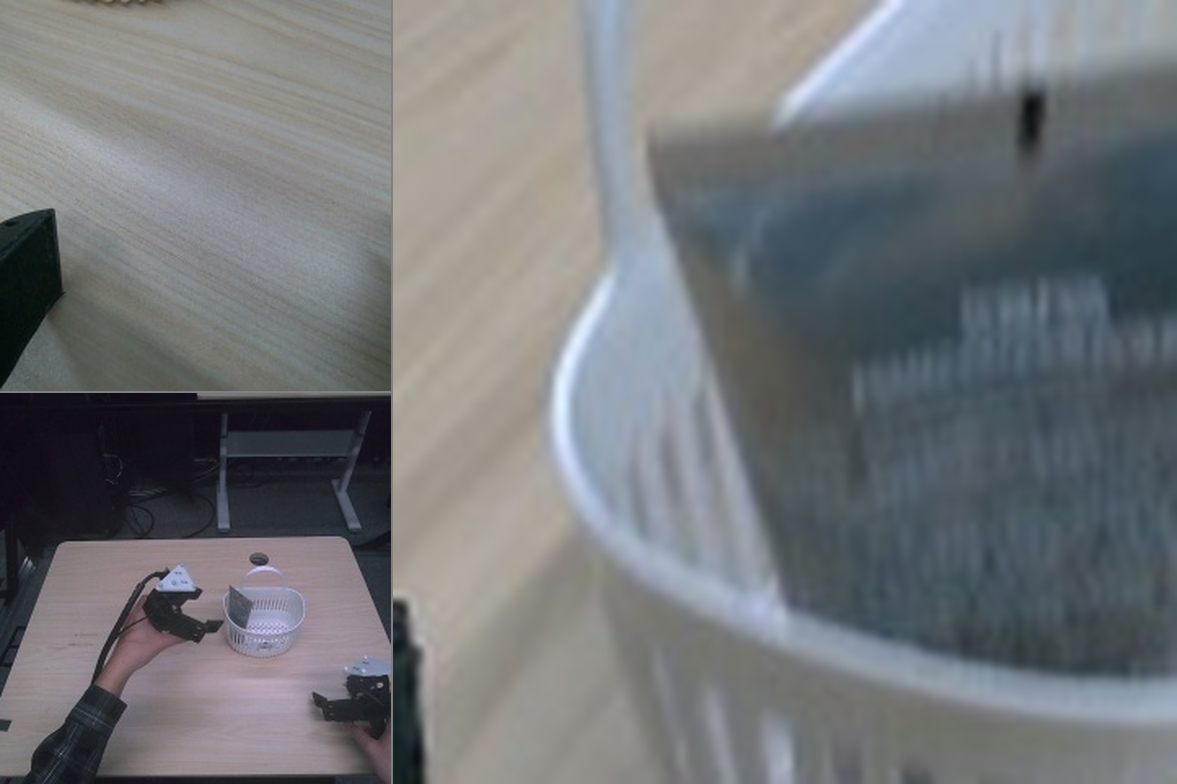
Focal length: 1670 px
Let me know the depth of the surface at x=811, y=403. In centimetres, please. Digits only.
=> 15.4
Of the grey flat packet at x=1027, y=357 and the surface at x=465, y=41, which sits deeper in the scene?
=> surface at x=465, y=41
Straight-line distance, the grey flat packet at x=1027, y=357 to the surface at x=611, y=465? In centimetres, please. Digits only.
=> 5.7
The surface at x=858, y=180 — depth? In centimetres, please. Digits only.
=> 14.0
Give me the depth of the surface at x=1096, y=264. In centimetres, please. Digits only.
=> 14.9
The surface at x=858, y=180 is how far from the surface at x=1096, y=264? In centimetres, please. Digits only.
=> 2.4
What's the range from the camera to the surface at x=634, y=272? In centimetres, please. Digits only.
=> 19.5
